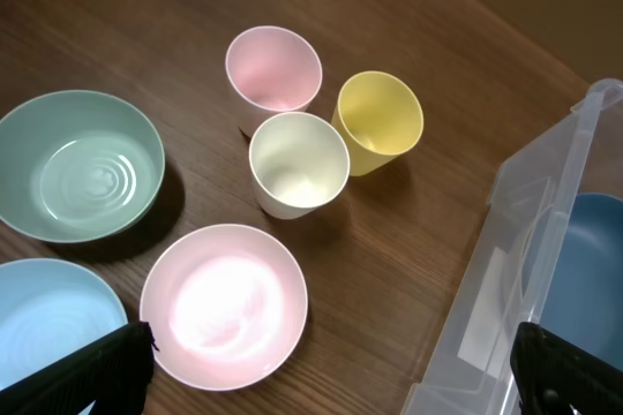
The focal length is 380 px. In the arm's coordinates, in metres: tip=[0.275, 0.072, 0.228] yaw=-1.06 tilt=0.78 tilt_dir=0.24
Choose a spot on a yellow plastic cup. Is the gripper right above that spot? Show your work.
Yellow plastic cup: pixel (378, 119)
Spot straight below the gripper: (260, 326)
Offset right in the image ≈ 0.099 m
Offset up in the image ≈ 0.195 m
Image right, in the arm's axes = (cos(yaw), sin(yaw)) = (cos(-1.06), sin(-1.06)) = (0.489, -0.872)
Image up, in the arm's axes = (-sin(yaw), cos(yaw)) = (0.872, 0.489)
Move = offset right * image right + offset up * image up = 0.099 * (0.489, -0.872) + 0.195 * (0.872, 0.489) = (0.218, 0.009) m
Target = tip + move = (0.275, 0.072) + (0.218, 0.009) = (0.493, 0.081) m
Length of the move = sqrt(0.218^2 + 0.009^2) = 0.218 m
Lined up (within 0.02 m)? 0.218 >= 0.02, so no
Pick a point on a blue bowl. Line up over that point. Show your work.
Blue bowl: pixel (43, 307)
Spot straight below the gripper: (260, 326)
Offset right in the image ≈ -0.162 m
Offset up in the image ≈ 0.012 m
Image right, in the arm's axes = (cos(yaw), sin(yaw)) = (cos(-1.06), sin(-1.06)) = (0.489, -0.872)
Image up, in the arm's axes = (-sin(yaw), cos(yaw)) = (0.872, 0.489)
Move = offset right * image right + offset up * image up = -0.162 * (0.489, -0.872) + 0.012 * (0.872, 0.489) = (-0.069, 0.147) m
Target = tip + move = (0.275, 0.072) + (-0.069, 0.147) = (0.206, 0.219) m
Length of the move = sqrt((-0.069)^2 + 0.147^2) = 0.162 m
Lined up already (within 0.02 m)? 0.162 >= 0.02, so no
